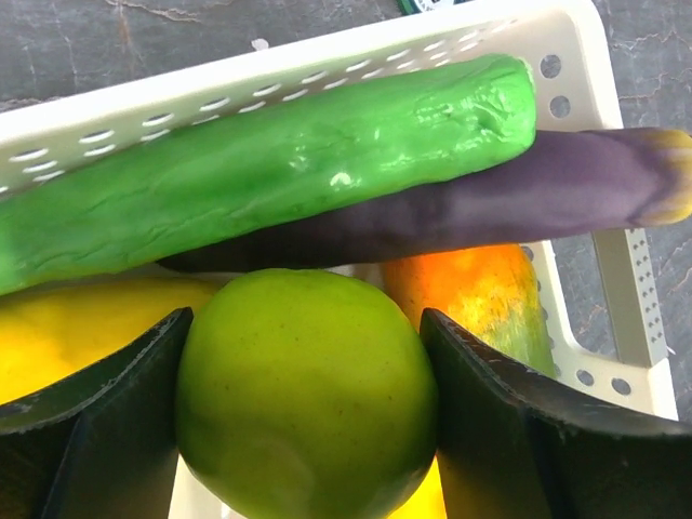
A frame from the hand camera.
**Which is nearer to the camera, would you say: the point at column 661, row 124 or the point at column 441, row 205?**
The point at column 441, row 205.

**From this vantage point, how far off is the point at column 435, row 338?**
12.7 cm.

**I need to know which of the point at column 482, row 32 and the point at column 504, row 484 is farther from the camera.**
The point at column 482, row 32.

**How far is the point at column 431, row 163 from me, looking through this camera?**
12.3 cm.

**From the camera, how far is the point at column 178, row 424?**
11.1 cm.

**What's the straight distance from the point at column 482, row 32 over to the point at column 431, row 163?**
5.6 cm.

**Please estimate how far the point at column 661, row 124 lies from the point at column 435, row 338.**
28.8 cm.

